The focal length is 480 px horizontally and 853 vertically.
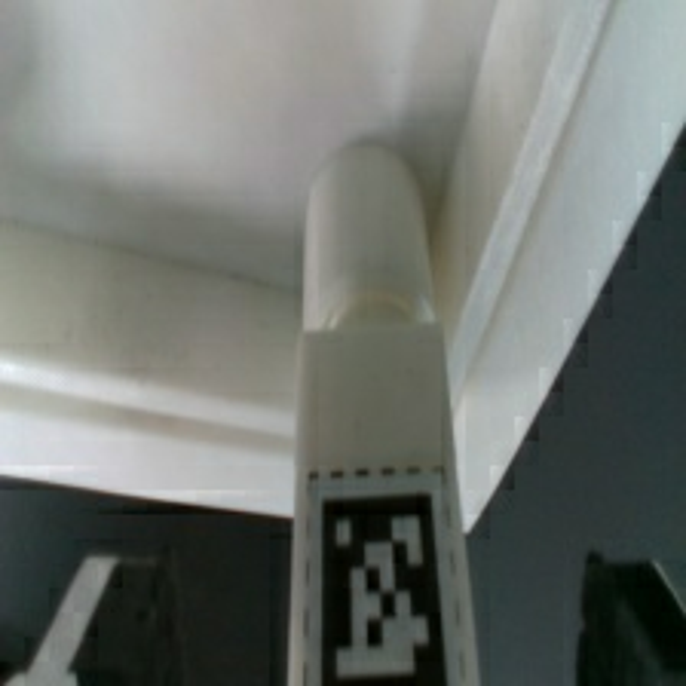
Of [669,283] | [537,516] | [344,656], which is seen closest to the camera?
[344,656]

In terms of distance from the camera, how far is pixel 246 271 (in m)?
0.137

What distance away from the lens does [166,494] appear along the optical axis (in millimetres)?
142

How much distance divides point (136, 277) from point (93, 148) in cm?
2.1

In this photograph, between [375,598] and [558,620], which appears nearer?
[375,598]

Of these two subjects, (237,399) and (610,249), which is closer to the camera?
(610,249)

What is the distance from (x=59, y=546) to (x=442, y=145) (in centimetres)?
19.3

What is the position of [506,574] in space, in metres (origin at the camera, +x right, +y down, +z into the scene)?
(0.079, 0.066, 0.240)

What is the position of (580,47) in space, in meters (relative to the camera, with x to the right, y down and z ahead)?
(0.039, -0.027, 0.082)

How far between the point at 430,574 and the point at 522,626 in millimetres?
217

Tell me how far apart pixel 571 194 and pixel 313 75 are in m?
0.057

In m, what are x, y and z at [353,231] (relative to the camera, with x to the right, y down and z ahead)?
(0.001, -0.014, 0.111)

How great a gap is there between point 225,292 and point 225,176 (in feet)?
0.068

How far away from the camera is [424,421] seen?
92mm

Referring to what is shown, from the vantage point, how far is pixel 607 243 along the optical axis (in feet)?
0.327

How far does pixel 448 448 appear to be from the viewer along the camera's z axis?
9.1 cm

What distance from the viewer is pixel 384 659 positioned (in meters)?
0.077

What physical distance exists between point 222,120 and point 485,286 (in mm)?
65

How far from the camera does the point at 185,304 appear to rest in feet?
0.429

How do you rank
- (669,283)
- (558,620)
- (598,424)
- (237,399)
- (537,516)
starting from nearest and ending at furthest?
(237,399) < (669,283) < (598,424) < (537,516) < (558,620)

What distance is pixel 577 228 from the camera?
0.322ft

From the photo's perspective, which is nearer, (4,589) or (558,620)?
(4,589)

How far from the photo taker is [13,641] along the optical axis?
25.7cm
